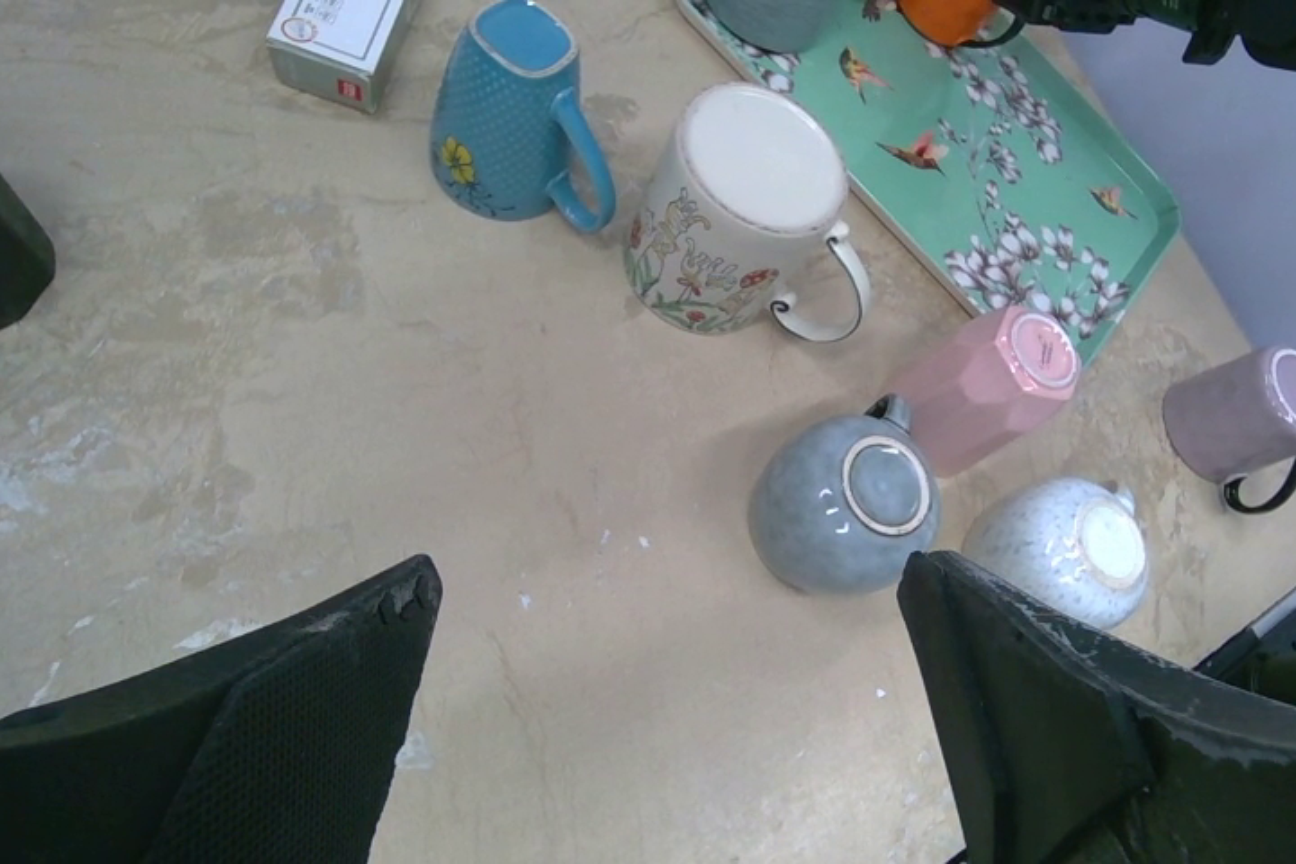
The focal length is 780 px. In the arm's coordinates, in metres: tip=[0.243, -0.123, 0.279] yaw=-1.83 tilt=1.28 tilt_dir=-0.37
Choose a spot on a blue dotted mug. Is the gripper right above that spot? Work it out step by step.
Blue dotted mug: pixel (506, 126)
Going straight down, the gripper lands at: (514, 702)
Error right in the image ≈ -0.047 m
Error up in the image ≈ 0.277 m
Image right, in the arm's axes = (cos(yaw), sin(yaw)) = (cos(-1.83), sin(-1.83)) = (-0.256, -0.967)
Image up, in the arm's axes = (-sin(yaw), cos(yaw)) = (0.967, -0.256)
Move = error right × image right + error up × image up = -0.047 × (-0.256, -0.967) + 0.277 × (0.967, -0.256) = (0.280, -0.025) m
Goal = tip + move = (0.243, -0.123) + (0.280, -0.025) = (0.523, -0.148) m
Length of the move = √(0.280² + (-0.025)²) = 0.281 m
Lined up (within 0.02 m)? 0.281 ≥ 0.02, so no
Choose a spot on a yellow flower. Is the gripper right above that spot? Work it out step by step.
Yellow flower: pixel (454, 152)
Going straight down, the gripper lands at: (514, 702)
Error right in the image ≈ -0.071 m
Error up in the image ≈ 0.281 m
Image right, in the arm's axes = (cos(yaw), sin(yaw)) = (cos(-1.83), sin(-1.83)) = (-0.256, -0.967)
Image up, in the arm's axes = (-sin(yaw), cos(yaw)) = (0.967, -0.256)
Move = error right × image right + error up × image up = -0.071 × (-0.256, -0.967) + 0.281 × (0.967, -0.256) = (0.290, -0.003) m
Goal = tip + move = (0.243, -0.123) + (0.290, -0.003) = (0.533, -0.126) m
Length of the move = √(0.290² + (-0.003)²) = 0.290 m
Lined up (within 0.02 m)? 0.290 ≥ 0.02, so no
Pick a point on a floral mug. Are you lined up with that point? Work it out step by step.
Floral mug: pixel (740, 211)
Going straight down, the gripper lands at: (514, 702)
Error right in the image ≈ 0.071 m
Error up in the image ≈ 0.230 m
Image right, in the arm's axes = (cos(yaw), sin(yaw)) = (cos(-1.83), sin(-1.83)) = (-0.256, -0.967)
Image up, in the arm's axes = (-sin(yaw), cos(yaw)) = (0.967, -0.256)
Move = error right × image right + error up × image up = 0.071 × (-0.256, -0.967) + 0.230 × (0.967, -0.256) = (0.204, -0.128) m
Goal = tip + move = (0.243, -0.123) + (0.204, -0.128) = (0.447, -0.251) m
Length of the move = √(0.204² + (-0.128)²) = 0.241 m
Lined up (within 0.02 m)? 0.241 ≥ 0.02, so no
